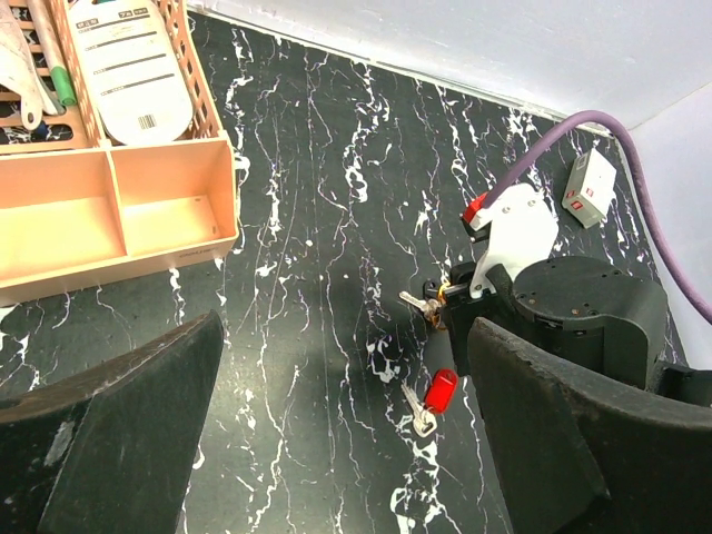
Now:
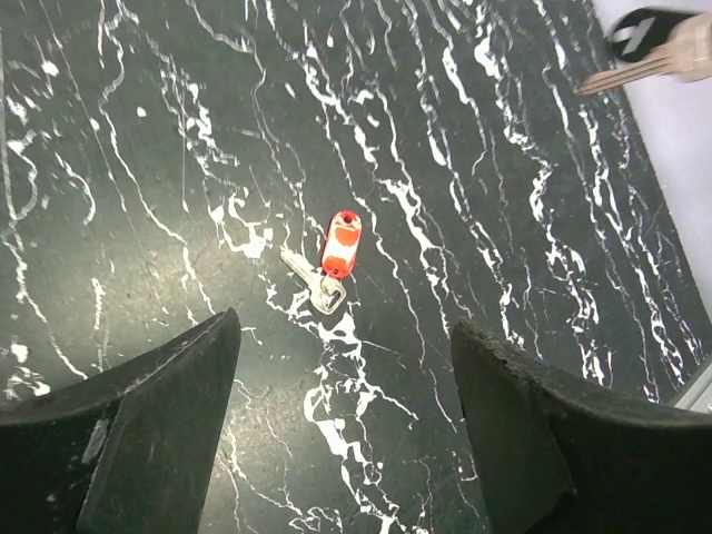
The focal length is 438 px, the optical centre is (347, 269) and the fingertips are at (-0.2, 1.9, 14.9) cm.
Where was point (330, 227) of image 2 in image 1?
[435, 378]
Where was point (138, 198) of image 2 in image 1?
[331, 325]
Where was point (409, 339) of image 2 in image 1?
[473, 478]
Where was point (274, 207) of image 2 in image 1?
[404, 353]
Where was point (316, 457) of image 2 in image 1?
out of view
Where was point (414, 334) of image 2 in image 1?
[477, 475]
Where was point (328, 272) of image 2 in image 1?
[428, 407]
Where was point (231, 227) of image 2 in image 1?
[377, 358]
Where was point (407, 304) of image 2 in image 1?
[476, 450]
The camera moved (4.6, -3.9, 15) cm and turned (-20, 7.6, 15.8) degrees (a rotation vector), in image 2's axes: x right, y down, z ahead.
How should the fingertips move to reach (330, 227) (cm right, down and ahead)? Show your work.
Match in image 1: (435, 378)
Lens distortion: small
Without the rotation = (435, 378) rotated by (20, -7.6, -15.8) degrees = (380, 205)
Shift in x = 380 − 330 = 50 px
Pixels from centre = 380 − 347 = 33 px
Depth = (focal length × move right − pixels from centre × move ahead) ÷ shift = (438 × 4.6 − 33 × 15) ÷ 50 = (2014.8 − 495) ÷ 50 = 1519.8 ÷ 50 = 30.4 cm
Right of the camera = (x − centre x) × depth ÷ focal length = (330 − 347) × 30.4 ÷ 438 = -1.2 cm
Down from the camera = (y − centre y) × depth ÷ focal length = (227 − 269) × 30.4 ÷ 438 = -2.9 cm
Offset = (right, down, depth) − fingertips = (-1.2, -2.9, 30.4) − (-0.2, 1.9, 14.9) = (-1.0, -4.8, 15.5) cm
If I closed now, would that point be between the fingertips? no
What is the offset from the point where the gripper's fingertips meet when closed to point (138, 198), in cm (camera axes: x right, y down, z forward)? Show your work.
Match in image 1: (331, 325)
Lens distortion: small
Without the rotation = (331, 325) rotated by (20, -7.6, -15.8) degrees = (267, 182)
Shift in x = 267 − 138 = 129 px
Pixels from centre = 267 − 347 = -80 px
Depth = (focal length × move right − pixels from centre × move ahead) ÷ shift = (438 × 4.6 − (-80) × 15) ÷ 129 = (2014.8 − (-1200)) ÷ 129 = 3214.8 ÷ 129 = 24.9 cm
Right of the camera = (x − centre x) × depth ÷ focal length = (138 − 347) × 24.9 ÷ 438 = -11.9 cm
Down from the camera = (y − centre y) × depth ÷ focal length = (198 − 269) × 24.9 ÷ 438 = -4.0 cm
Offset = (right, down, depth) − fingertips = (-11.9, -4.0, 24.9) − (-0.2, 1.9, 14.9) = (-11.7, -5.9, 10.0) cm
If I closed now, would that point be between the fingertips? no
